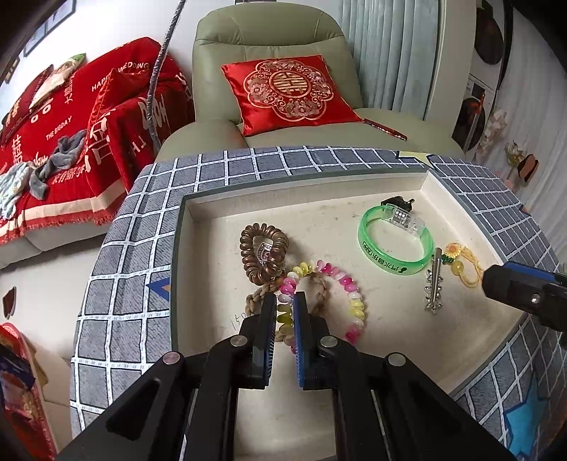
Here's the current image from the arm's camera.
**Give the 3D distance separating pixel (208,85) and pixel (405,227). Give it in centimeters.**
About 88.9 cm apart.

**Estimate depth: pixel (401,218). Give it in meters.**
It's roughly 0.197 m from the lens.

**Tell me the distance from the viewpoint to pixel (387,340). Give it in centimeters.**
The camera is 13.1 cm from pixel (387,340).

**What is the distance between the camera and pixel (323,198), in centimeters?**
I'd say 22.3 cm.

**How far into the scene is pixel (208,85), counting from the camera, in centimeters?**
About 67.2 cm.

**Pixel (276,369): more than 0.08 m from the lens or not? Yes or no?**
Yes

